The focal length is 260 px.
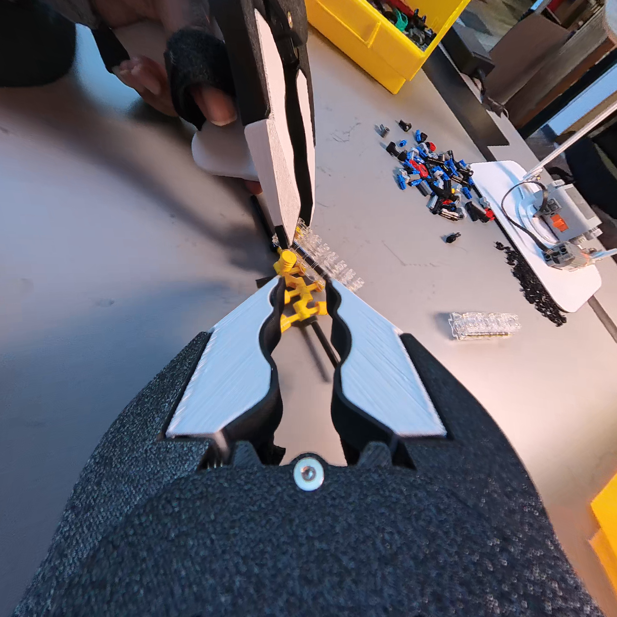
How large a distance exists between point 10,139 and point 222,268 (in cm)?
13.6

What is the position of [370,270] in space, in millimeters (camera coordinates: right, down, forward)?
(52, -32, 218)

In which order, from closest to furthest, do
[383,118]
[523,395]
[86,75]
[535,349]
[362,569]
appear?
1. [362,569]
2. [86,75]
3. [523,395]
4. [535,349]
5. [383,118]

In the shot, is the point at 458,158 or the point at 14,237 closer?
the point at 14,237

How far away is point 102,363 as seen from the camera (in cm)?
12.8

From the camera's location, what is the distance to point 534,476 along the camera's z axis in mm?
204

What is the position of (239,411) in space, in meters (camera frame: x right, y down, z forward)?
(-0.018, 0.027, 0.068)

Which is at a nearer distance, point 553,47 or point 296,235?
point 296,235

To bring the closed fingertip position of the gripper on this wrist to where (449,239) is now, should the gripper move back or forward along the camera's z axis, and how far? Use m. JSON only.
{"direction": "forward", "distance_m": 0.116}

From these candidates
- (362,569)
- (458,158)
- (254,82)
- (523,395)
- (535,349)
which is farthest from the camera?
(458,158)

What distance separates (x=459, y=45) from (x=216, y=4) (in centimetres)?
59.5

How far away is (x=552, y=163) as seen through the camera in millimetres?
2259

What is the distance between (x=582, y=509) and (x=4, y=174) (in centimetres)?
45.9

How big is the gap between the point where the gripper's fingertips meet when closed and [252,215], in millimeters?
80

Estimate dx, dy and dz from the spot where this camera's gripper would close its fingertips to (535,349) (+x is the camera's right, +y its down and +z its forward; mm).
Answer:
(233, 56, 112)

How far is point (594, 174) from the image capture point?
138.4 centimetres

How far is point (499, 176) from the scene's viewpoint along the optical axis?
1.215 feet

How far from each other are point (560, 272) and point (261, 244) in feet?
1.279

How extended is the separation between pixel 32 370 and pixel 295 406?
0.127 metres

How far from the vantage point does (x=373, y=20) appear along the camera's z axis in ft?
0.934

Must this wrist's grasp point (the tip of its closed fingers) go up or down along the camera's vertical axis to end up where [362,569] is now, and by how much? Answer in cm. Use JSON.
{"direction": "down", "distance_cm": 5.5}

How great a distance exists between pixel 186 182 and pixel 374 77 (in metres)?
0.312

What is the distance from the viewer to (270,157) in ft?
0.425

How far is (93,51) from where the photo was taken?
0.622 ft

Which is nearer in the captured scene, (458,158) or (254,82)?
(254,82)

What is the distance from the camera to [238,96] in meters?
0.119

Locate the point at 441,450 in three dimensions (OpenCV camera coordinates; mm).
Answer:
(31, 33, 60)
